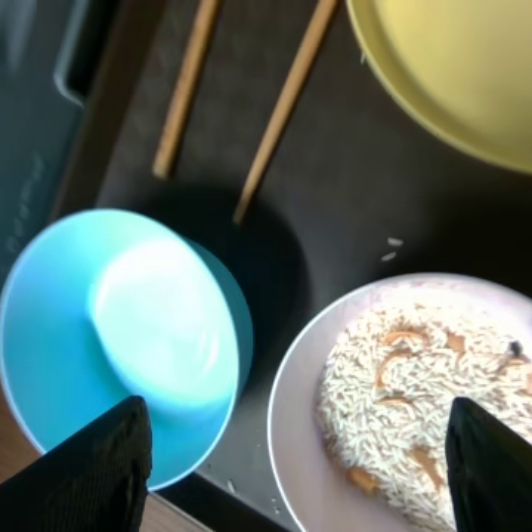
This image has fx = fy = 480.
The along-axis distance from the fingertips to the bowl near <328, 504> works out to 67 millimeters.
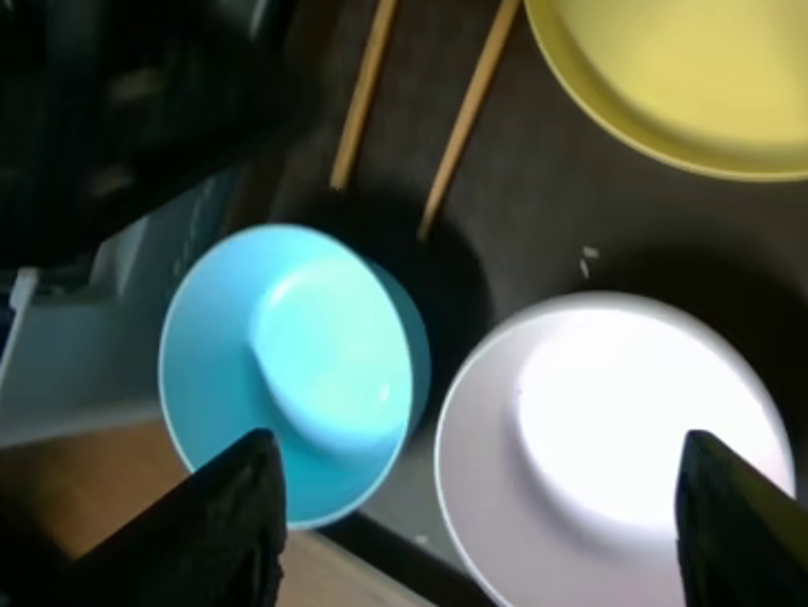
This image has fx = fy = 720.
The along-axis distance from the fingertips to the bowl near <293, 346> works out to 210 millimeters.
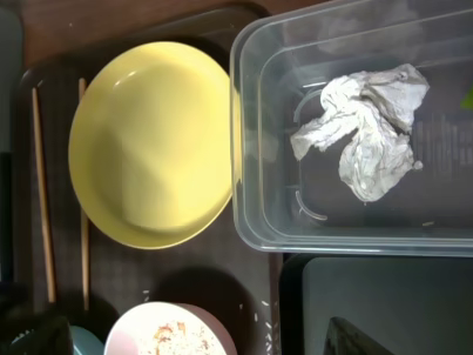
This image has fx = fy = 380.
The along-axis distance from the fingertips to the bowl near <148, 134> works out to 286 millimeters.
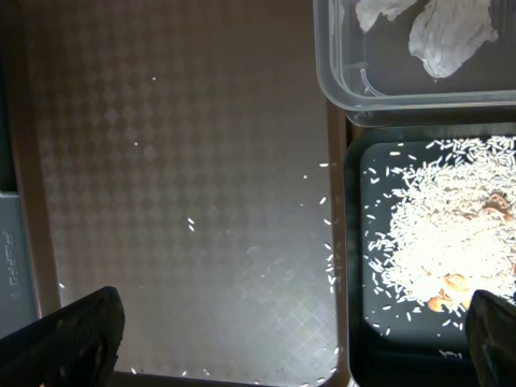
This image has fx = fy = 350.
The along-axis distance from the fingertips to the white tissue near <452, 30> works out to 174 millimeters.
